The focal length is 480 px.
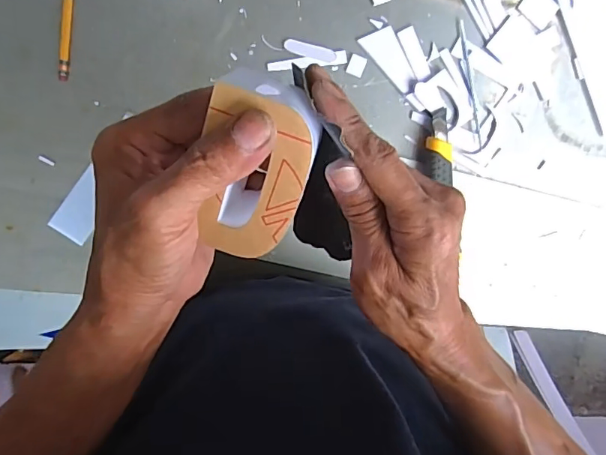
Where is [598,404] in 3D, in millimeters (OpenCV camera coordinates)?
(905, 537, 1520)

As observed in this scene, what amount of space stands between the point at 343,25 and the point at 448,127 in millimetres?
151

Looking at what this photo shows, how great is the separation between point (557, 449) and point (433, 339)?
0.428ft

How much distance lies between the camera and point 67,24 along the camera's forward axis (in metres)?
0.441

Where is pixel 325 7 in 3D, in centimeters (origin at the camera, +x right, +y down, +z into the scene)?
(2.3, -22.1, 46.3)

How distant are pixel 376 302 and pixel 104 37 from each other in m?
0.375

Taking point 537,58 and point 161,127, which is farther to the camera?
point 537,58

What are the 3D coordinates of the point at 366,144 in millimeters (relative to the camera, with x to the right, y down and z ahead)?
(30, -40, 228)

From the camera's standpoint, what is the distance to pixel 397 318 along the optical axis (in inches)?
10.10

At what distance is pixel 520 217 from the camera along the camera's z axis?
526 mm

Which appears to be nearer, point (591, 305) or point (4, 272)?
point (4, 272)

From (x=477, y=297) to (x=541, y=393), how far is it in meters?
0.959

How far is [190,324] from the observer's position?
0.340 meters

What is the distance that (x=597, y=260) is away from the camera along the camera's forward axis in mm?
547

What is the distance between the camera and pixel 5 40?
0.443 m

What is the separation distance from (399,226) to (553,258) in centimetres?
38.6

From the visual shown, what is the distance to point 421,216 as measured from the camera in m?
0.229

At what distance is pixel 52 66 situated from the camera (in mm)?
451

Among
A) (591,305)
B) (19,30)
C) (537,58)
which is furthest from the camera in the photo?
(591,305)

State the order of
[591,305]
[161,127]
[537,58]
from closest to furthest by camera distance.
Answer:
[161,127]
[537,58]
[591,305]

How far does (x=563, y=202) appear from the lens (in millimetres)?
527

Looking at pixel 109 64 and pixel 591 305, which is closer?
pixel 109 64

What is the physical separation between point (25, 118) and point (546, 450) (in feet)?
1.657
